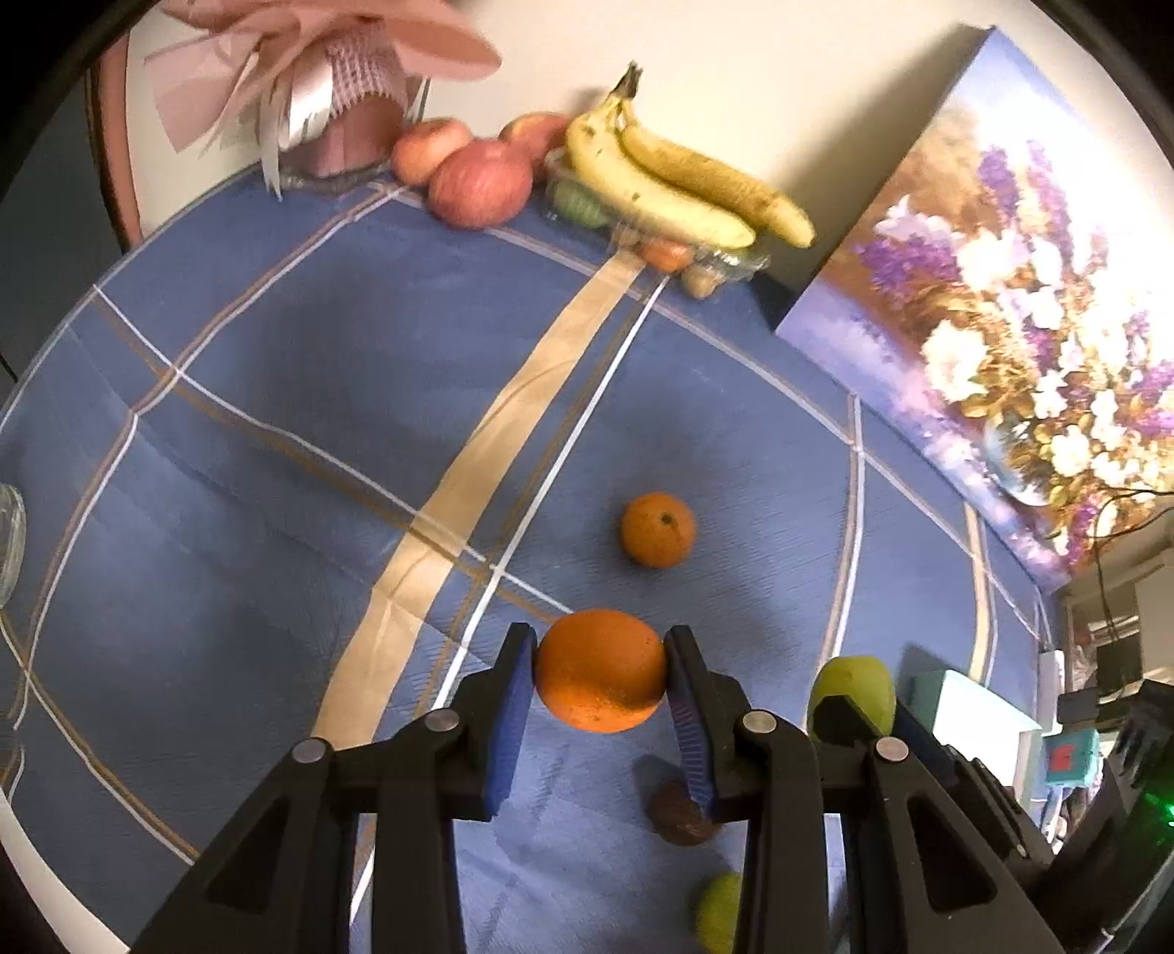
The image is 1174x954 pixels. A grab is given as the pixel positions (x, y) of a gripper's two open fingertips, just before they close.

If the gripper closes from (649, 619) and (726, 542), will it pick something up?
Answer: No

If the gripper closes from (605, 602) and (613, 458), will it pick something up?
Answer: No

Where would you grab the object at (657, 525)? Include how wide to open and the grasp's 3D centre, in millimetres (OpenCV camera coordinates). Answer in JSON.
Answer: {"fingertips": [[613, 489], [685, 583]], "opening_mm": 59, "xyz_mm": [28, 10, 221]}

